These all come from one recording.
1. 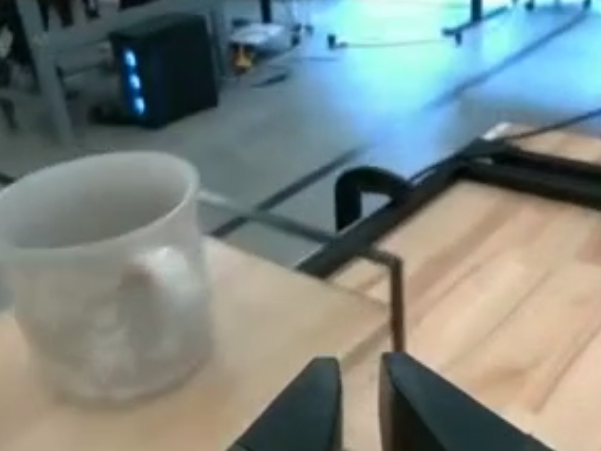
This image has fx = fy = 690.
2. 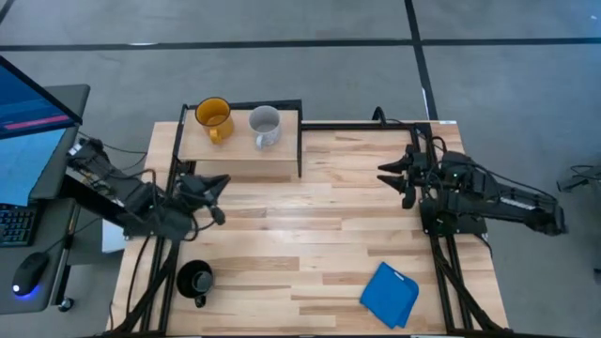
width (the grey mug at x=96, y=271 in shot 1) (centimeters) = 9
